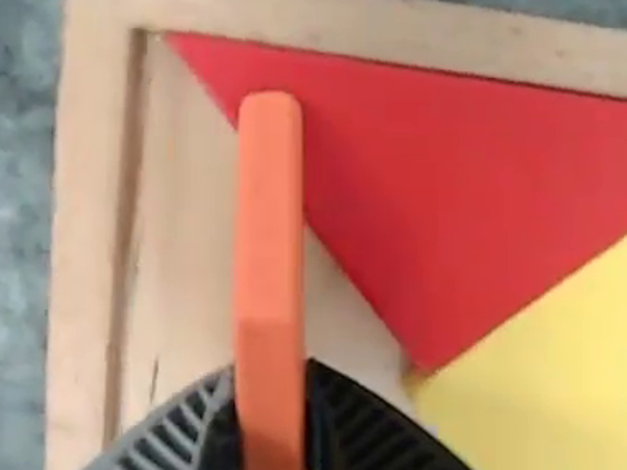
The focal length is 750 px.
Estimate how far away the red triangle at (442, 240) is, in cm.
12.5
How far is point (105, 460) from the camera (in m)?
0.098
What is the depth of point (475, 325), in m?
0.128
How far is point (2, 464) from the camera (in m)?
0.137
